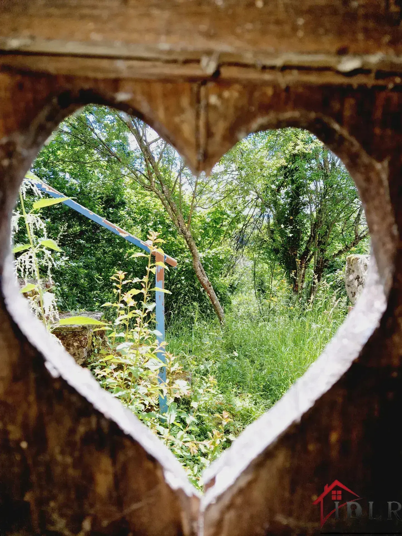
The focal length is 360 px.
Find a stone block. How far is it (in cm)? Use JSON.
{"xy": [77, 336], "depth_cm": 204.8}
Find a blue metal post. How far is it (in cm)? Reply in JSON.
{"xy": [141, 245], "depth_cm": 201.0}
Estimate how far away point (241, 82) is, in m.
0.533
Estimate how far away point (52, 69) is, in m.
0.531
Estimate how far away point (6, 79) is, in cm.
53.4
